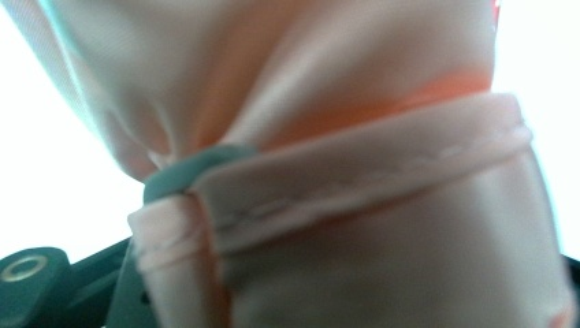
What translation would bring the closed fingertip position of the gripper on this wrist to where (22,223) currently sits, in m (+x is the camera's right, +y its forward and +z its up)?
(-0.258, 0.162, -0.053)

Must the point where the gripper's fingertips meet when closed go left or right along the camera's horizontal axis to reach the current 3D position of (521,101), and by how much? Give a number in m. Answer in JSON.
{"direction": "right", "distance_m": 0.239}

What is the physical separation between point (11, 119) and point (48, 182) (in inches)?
3.03

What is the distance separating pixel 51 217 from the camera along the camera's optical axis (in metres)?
0.28

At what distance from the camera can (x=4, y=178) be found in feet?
0.93

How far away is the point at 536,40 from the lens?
337mm

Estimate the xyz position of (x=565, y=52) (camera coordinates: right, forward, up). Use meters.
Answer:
(0.311, 0.334, 0.126)

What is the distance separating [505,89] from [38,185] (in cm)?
48.7

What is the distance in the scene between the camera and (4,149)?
0.948 ft

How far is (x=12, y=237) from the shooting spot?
0.881 feet

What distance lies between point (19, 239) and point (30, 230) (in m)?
0.01

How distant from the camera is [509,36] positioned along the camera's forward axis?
1.104ft

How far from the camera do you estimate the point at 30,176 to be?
0.28 m

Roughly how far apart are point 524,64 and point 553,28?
0.215 ft

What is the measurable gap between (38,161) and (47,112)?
2.01 inches

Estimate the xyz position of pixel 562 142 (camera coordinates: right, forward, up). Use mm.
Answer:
(283, 306, 22)

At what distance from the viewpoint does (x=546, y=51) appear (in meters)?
0.33

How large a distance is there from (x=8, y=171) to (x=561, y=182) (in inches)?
21.48

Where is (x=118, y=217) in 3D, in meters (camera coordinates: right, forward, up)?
(-0.161, 0.277, -0.050)

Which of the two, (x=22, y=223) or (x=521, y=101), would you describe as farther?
(x=521, y=101)

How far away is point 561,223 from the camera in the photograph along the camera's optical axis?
0.28 meters
